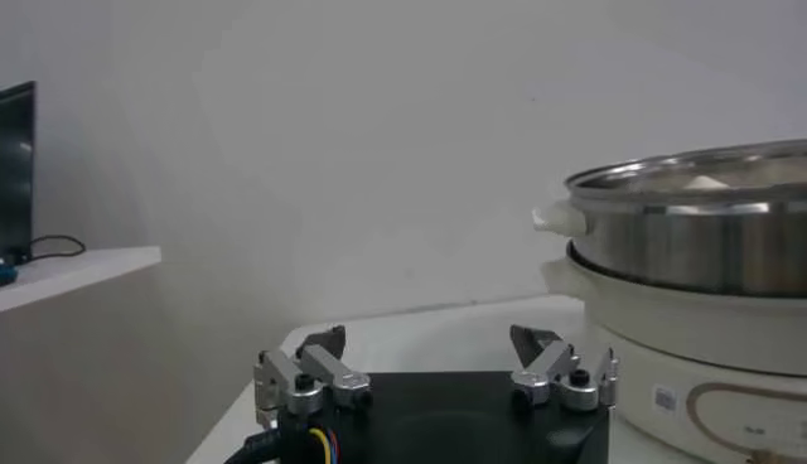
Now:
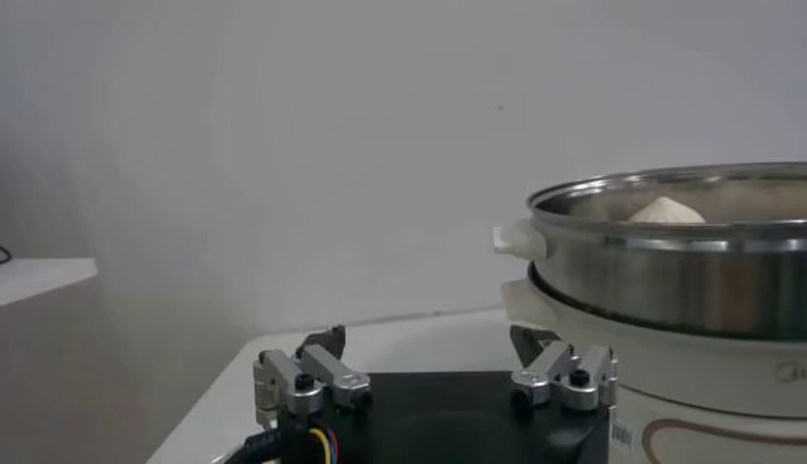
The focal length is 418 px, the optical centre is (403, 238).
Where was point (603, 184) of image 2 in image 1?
[640, 167]
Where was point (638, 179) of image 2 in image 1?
[676, 162]
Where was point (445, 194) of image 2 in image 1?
[480, 185]
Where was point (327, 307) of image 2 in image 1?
[365, 297]
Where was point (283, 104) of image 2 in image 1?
[323, 102]
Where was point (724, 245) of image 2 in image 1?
[765, 207]
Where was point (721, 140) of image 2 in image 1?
[762, 124]
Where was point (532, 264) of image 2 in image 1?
[571, 243]
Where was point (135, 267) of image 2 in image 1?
[186, 260]
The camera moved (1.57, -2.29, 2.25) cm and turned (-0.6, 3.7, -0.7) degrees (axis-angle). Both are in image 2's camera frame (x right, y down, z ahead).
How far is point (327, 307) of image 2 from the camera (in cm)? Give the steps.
Same point in image 1: (365, 297)
Lens distortion: small
With the camera's turn undone = (365, 297) rotated by (0.6, -3.7, 0.7) degrees = (337, 292)
Parallax in y = 292 − 307 = -15 px
Pixels from centre = 292 − 238 = 54 px
Depth = (focal length × move down − pixels from centre × move ahead) / parallax = (418 × (-2.29) − 54 × 2.25) / (-15) = (-957.22 − 121.5) / (-15) = -1078.72 / (-15) = 71.9 cm
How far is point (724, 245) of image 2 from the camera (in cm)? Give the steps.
Same point in image 1: (765, 207)
Lens distortion: small
With the camera's turn undone = (765, 207) rotated by (0.6, -3.7, 0.7) degrees = (721, 208)
Parallax in y = 208 − 245 = -37 px
Pixels from centre = 208 − 238 = -30 px
Depth = (focal length × move down − pixels from centre × move ahead) / parallax = (418 × (-2.29) − (-30) × 2.25) / (-37) = (-957.22 − (-67.5)) / (-37) = -889.72 / (-37) = 24.0 cm
